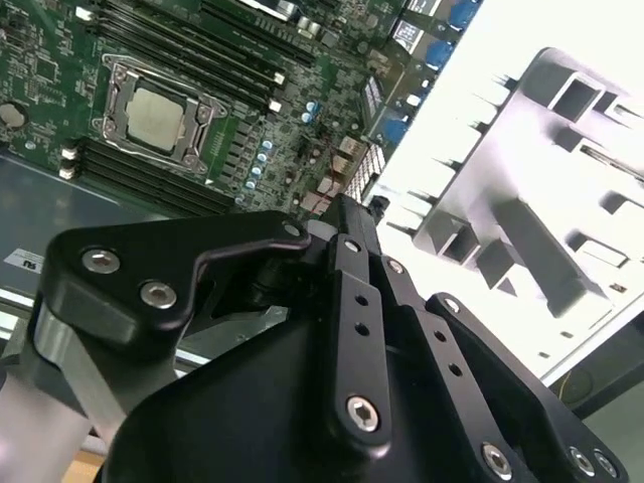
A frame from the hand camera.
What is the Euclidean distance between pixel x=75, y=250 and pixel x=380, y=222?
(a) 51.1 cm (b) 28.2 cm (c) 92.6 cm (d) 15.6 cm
(d)
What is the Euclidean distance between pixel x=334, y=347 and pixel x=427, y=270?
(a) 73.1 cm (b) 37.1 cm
(b)
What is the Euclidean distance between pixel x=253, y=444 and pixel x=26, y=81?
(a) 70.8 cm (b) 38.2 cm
(b)
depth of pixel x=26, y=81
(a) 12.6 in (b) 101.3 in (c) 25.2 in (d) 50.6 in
(a)
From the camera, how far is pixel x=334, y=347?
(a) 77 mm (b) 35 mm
(a)
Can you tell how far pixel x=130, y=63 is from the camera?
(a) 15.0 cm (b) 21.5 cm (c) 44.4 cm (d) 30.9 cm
(d)
